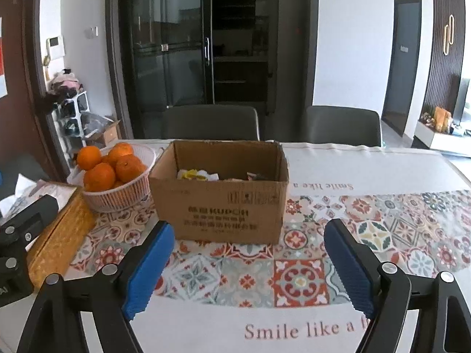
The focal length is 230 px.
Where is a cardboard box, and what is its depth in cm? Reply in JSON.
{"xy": [213, 210], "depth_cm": 37.1}
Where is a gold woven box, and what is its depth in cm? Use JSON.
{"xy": [63, 237], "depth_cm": 31.9}
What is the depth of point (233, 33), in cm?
156.1
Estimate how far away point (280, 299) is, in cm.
31.6
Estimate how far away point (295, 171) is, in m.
0.641
